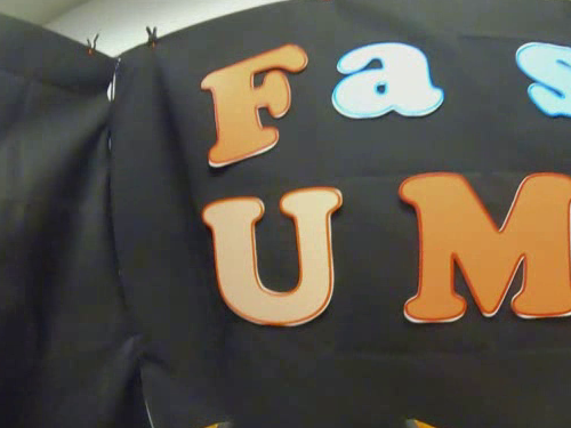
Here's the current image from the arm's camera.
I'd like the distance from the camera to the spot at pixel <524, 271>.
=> 0.54 m
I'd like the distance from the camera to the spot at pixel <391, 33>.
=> 0.74 m
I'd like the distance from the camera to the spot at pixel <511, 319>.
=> 0.54 m
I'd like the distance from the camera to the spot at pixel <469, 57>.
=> 0.65 m
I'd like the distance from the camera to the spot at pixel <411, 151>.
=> 0.67 m
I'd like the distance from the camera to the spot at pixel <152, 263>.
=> 0.93 m
